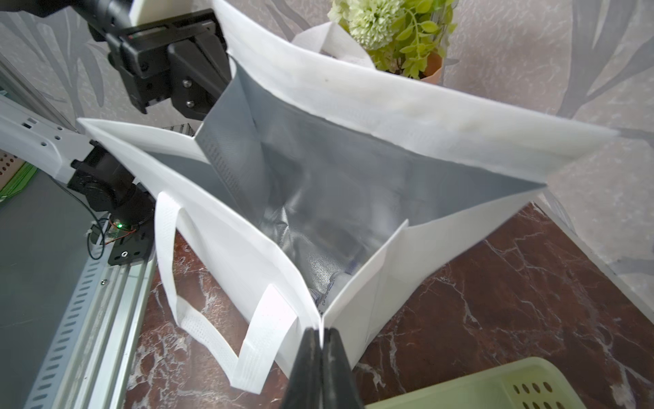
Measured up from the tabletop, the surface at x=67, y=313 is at 0 millimetres.
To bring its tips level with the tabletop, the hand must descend 260 millimetres.
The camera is 366 millimetres above the tabletop.
